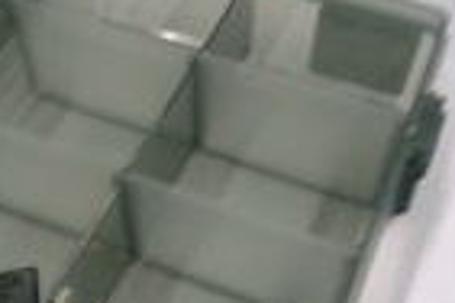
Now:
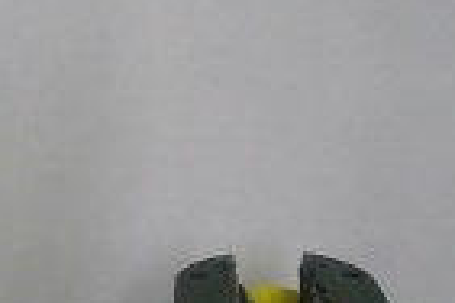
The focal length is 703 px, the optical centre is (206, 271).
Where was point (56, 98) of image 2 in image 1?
out of view
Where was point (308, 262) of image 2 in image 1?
on the gripper
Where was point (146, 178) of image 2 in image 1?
out of view
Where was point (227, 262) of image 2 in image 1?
on the gripper
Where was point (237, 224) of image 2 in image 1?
out of view
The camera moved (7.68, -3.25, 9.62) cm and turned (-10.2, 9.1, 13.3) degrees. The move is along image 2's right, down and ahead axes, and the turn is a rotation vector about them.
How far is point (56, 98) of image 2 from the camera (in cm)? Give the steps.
Same point in image 1: out of view, so can't triangulate
Depth by eye ≈ 13.2 cm
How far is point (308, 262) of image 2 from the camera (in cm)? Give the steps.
Same point in image 1: it moves with the camera, so can't triangulate
Depth by eye ≈ 9.6 cm
